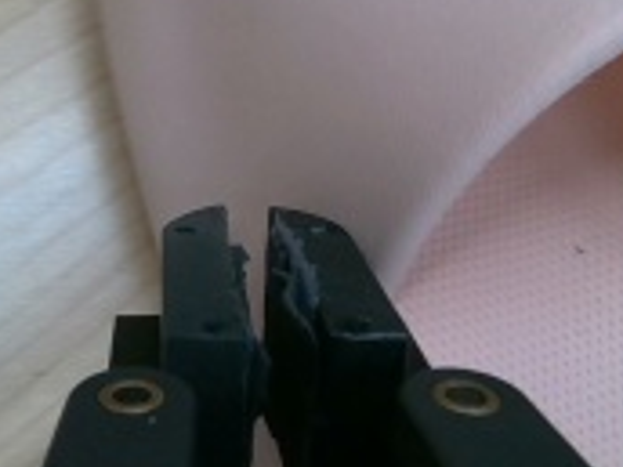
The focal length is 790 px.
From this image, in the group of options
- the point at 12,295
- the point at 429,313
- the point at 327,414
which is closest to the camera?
the point at 327,414

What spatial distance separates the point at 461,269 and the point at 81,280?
0.07 meters

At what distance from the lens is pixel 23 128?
0.14 metres

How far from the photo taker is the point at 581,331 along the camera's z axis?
15.8 cm

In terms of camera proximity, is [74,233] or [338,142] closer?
[338,142]

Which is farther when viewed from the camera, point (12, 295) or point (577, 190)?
point (577, 190)

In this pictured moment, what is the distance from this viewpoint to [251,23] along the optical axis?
104 mm

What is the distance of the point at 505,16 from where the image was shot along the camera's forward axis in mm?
85

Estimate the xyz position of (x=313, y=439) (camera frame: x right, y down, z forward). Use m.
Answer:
(0.000, 0.020, 0.077)

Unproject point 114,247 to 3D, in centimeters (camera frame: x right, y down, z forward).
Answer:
(-3.5, 0.3, 13.6)

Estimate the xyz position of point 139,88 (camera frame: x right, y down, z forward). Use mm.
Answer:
(-29, -25, 132)

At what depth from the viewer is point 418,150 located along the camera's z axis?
0.292 ft

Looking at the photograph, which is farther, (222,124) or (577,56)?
(222,124)

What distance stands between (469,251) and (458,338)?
1.7 cm

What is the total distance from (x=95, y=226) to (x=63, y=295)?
0.55 inches

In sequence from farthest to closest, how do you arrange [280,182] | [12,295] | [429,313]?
[429,313] > [12,295] > [280,182]

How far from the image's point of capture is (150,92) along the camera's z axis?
127mm

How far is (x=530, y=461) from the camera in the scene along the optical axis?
0.212 ft

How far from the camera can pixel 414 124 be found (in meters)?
0.09

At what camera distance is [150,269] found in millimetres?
137

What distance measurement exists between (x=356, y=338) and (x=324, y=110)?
3.3 centimetres

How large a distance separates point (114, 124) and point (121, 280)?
30 mm
